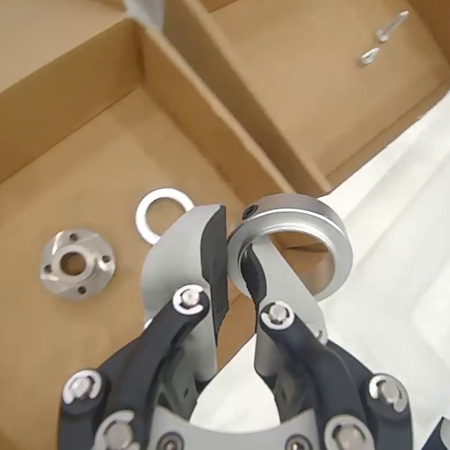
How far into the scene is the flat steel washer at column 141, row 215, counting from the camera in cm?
~24.8 cm
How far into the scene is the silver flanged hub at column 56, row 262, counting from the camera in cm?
~21.9 cm
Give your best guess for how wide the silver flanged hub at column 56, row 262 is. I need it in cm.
~5.6 cm
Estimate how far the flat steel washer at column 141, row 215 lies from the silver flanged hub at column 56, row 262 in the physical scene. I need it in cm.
~7.1 cm
